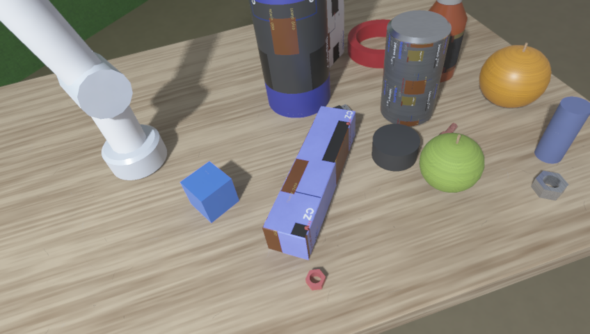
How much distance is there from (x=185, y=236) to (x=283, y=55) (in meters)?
0.23

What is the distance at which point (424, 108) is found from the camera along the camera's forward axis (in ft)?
1.48

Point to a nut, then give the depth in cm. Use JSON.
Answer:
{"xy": [552, 181], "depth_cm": 39.2}

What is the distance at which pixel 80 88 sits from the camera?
1.177 feet

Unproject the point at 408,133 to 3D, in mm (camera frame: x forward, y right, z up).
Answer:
(432, 129, 38)

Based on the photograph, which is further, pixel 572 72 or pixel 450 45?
pixel 572 72

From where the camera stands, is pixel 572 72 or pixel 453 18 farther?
pixel 572 72

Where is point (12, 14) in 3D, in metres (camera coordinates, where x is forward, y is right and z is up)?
(0.305, -0.227, 0.122)

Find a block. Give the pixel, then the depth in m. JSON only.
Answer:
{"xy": [210, 191], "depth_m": 0.386}

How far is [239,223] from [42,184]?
0.27 metres

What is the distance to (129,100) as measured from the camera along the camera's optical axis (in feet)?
1.31

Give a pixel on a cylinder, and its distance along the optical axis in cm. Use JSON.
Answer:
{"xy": [562, 129], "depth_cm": 38.1}

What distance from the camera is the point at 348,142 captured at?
1.460 ft

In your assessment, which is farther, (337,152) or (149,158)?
(149,158)

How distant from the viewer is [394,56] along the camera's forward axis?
411mm

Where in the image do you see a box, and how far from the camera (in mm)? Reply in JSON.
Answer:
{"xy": [310, 184], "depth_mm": 379}

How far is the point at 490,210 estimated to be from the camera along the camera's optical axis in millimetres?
383

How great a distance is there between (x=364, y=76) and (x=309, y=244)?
11.67 inches

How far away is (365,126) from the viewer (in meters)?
0.48

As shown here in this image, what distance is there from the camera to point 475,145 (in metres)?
0.37

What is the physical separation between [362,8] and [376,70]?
19.6 centimetres
